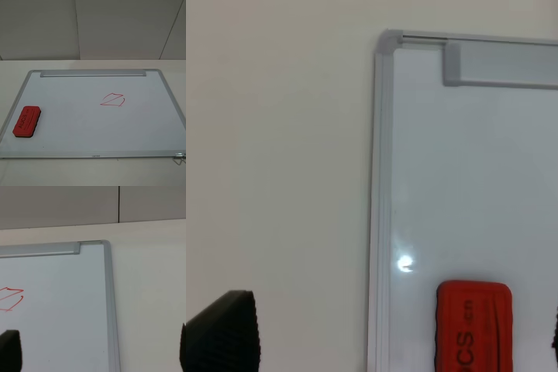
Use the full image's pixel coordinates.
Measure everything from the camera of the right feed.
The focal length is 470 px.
the eraser at pixel (472, 324) vs the surface at (517, 217), which is further away The surface at (517, 217).
the surface at (203, 167) further than 0.17 m from cam
(yes/no) Yes.
How far off is the surface at (413, 194) from whoever took this picture? 0.405 m.
Now find how far the surface at (203, 167) is from the eraser at pixel (472, 324). 0.251 m.
distance camera the surface at (262, 244) 0.386 m.
Tell me the distance from the camera to the surface at (507, 14). 0.454 m.
The surface at (238, 165) from the surface at (517, 217), distance? 0.243 m.
